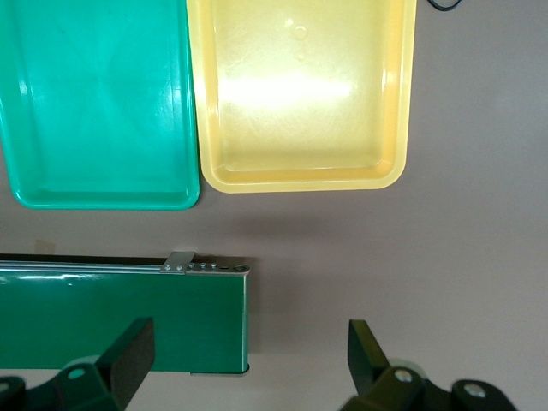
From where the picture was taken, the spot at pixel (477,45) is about 0.42m away.
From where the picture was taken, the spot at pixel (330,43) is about 0.42m away.
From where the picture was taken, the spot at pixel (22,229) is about 0.48m away.
